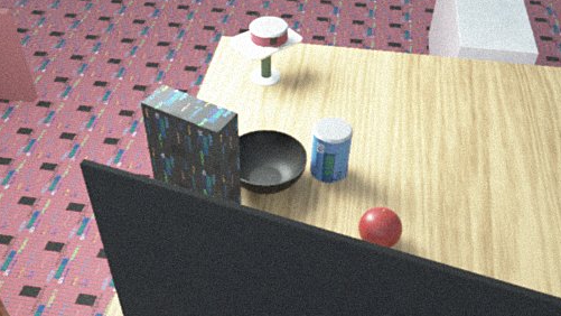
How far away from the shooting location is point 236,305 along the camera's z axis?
59.9 centimetres

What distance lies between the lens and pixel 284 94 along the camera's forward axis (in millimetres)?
1380

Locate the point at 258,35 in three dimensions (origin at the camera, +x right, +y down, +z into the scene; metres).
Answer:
(-0.049, -0.263, 1.310)

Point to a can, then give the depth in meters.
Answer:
(330, 149), 1.105 meters

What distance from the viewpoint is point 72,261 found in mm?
1985

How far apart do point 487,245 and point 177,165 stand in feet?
1.836

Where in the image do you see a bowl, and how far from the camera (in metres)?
[270, 160], 1.201 metres

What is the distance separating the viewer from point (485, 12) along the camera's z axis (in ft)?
7.613

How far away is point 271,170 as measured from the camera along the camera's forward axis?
1185mm

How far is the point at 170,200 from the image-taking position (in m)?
0.527

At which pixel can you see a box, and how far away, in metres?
(193, 143), 0.983 metres

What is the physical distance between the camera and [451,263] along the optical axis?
40.50 inches

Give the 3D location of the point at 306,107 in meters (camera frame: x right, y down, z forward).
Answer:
(0.056, -0.112, 1.347)

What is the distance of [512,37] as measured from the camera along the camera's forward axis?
219.1 centimetres
